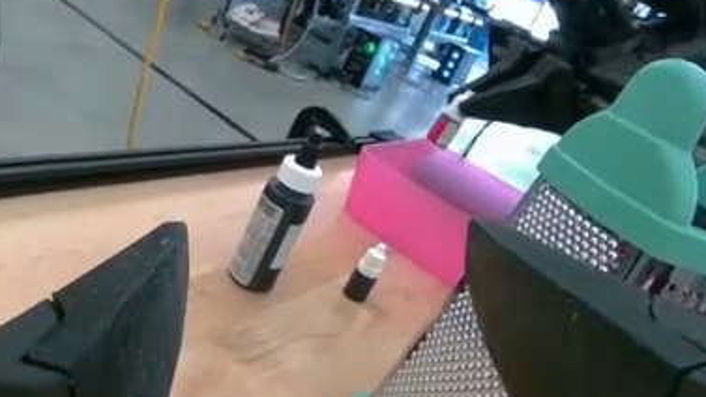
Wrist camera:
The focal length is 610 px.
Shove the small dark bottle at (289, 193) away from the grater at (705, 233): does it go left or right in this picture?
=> Left.
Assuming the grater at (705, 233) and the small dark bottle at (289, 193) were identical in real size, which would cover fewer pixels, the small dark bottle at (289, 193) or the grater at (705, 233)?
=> The small dark bottle.
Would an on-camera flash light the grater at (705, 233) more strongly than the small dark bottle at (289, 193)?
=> Yes.
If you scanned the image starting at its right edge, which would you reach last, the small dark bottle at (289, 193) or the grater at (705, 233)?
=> The small dark bottle.
